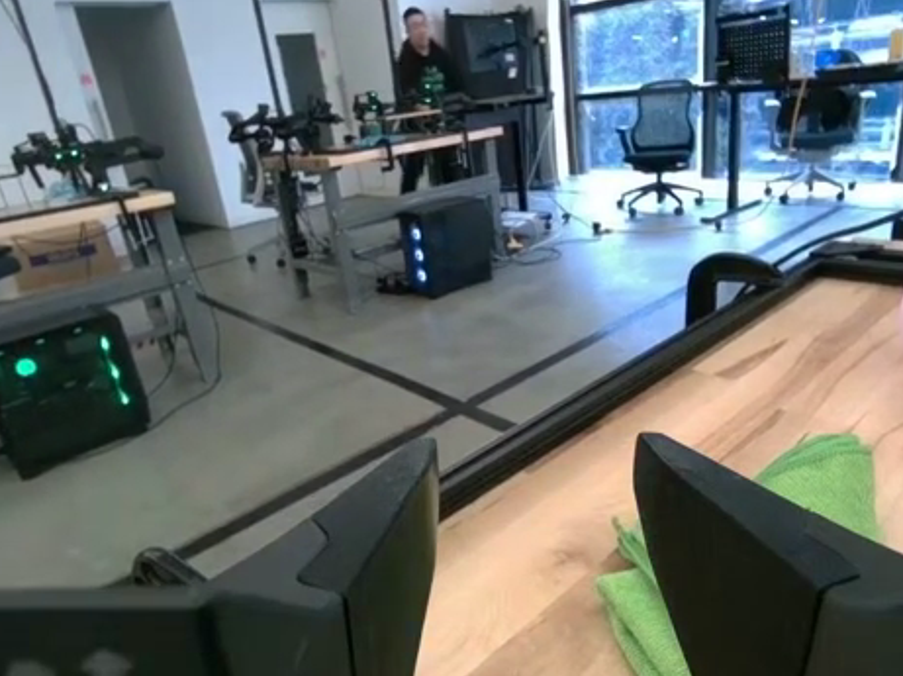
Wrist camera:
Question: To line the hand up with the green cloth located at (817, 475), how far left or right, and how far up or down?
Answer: 0.167 m right, then 0.115 m down

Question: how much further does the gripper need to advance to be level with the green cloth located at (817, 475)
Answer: 0.189 m

